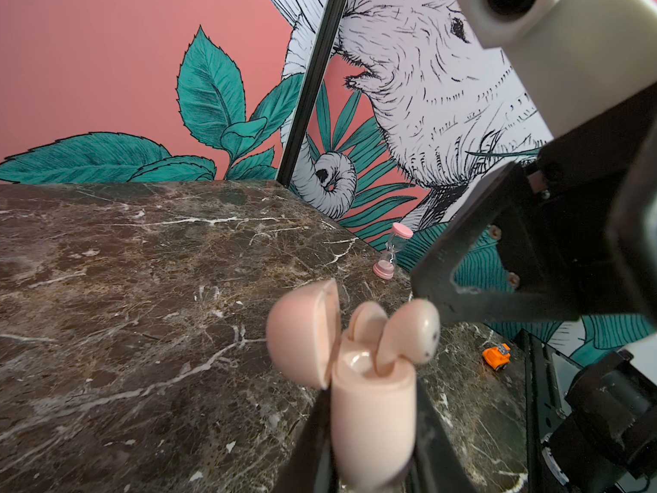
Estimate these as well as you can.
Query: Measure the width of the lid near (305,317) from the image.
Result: 1.8 cm
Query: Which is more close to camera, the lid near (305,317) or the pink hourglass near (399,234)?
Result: The lid
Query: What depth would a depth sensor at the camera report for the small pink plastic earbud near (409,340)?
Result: 7.5 cm
